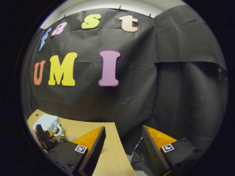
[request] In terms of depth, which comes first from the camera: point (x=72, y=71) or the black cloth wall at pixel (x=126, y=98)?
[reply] point (x=72, y=71)
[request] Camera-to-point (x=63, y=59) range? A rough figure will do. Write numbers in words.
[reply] sixty-nine centimetres
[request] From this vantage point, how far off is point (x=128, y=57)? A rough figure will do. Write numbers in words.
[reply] seventy-nine centimetres
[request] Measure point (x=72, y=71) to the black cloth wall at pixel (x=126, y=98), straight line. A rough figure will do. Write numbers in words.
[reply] fifty-eight centimetres
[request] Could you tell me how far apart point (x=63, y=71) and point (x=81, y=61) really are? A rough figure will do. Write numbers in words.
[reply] twenty centimetres
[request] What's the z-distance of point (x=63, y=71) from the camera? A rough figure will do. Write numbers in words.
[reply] sixty-nine centimetres
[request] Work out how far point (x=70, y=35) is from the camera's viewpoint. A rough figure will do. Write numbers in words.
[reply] sixty-seven centimetres
